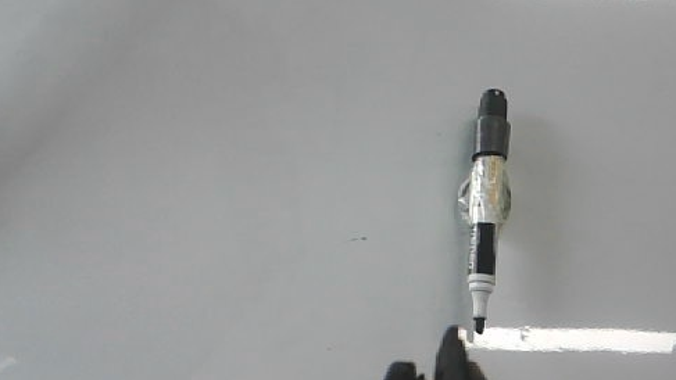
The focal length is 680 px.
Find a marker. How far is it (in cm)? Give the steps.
Pixel: (486, 189)
Endpoints: (485, 90), (485, 318)
Apparent size = 318 - 90 = 228 px
Actual size ≈ 12.7 cm
Depth = focal length * actual size / apparent size = 680 * 12.7 / 228 = 37.9 cm
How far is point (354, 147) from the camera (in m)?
0.390
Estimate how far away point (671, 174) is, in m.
0.395
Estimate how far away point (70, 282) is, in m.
0.366
